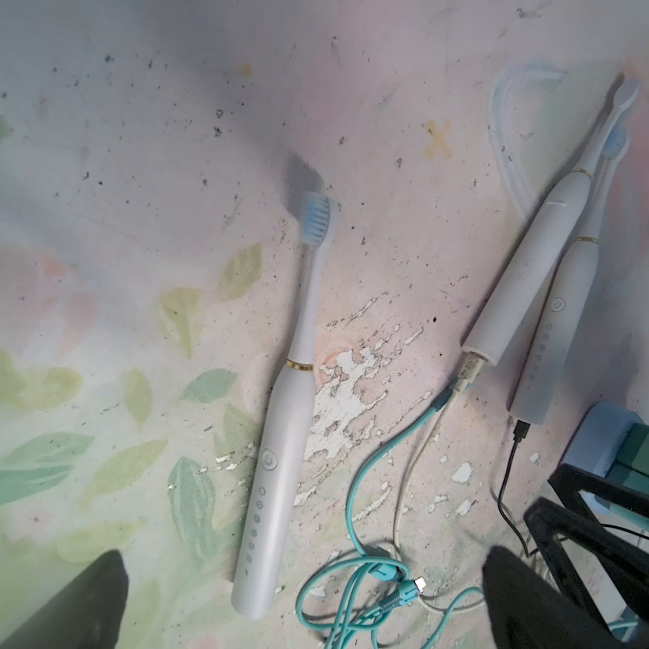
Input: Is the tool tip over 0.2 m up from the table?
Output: No.
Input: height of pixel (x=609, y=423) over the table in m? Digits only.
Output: 0.018
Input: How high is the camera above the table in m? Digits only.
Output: 0.169
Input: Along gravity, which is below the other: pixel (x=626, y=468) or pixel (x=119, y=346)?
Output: pixel (x=119, y=346)
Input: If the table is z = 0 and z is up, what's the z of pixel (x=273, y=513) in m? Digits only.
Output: 0.021
